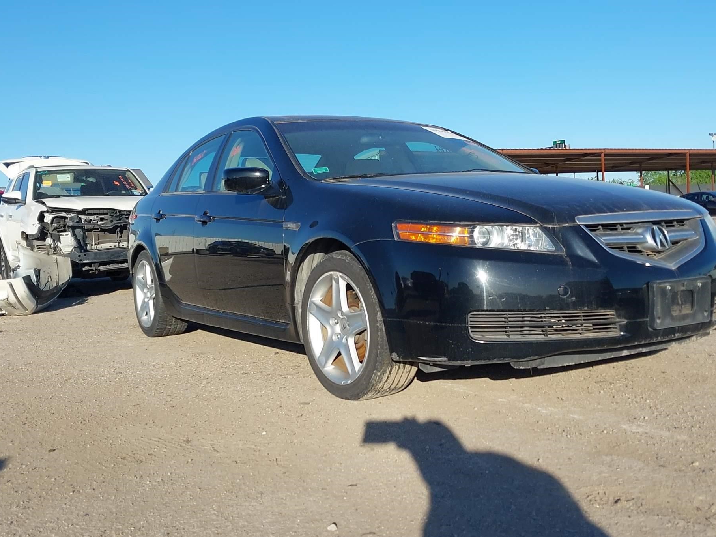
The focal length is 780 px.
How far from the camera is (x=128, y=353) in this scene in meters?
5.82

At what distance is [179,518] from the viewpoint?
2783 mm

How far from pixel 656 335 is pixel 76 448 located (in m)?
2.69

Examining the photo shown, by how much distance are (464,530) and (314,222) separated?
2.03m

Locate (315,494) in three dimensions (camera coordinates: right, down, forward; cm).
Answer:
(-16, 84, 292)

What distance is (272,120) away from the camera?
5.11 meters

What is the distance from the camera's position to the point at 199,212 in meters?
5.39

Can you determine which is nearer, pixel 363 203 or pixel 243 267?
pixel 363 203

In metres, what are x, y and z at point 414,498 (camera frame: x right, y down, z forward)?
(0.20, 0.83, 2.82)

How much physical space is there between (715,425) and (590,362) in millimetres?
651

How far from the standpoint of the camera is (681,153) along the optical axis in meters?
34.9

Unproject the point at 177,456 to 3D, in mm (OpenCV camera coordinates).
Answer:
(-786, 817, 3436)

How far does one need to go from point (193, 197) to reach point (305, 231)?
168cm

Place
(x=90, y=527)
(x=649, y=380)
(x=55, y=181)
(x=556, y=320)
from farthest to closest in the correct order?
(x=55, y=181)
(x=649, y=380)
(x=556, y=320)
(x=90, y=527)

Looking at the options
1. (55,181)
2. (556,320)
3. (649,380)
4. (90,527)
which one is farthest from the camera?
(55,181)

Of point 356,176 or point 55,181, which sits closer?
point 356,176

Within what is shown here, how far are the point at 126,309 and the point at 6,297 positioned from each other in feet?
3.81

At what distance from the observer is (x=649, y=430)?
3.39m

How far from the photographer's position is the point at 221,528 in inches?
105

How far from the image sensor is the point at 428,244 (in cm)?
351

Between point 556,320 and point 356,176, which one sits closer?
point 556,320

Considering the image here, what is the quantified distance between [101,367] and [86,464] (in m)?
2.02

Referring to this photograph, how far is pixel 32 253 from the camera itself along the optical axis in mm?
8754
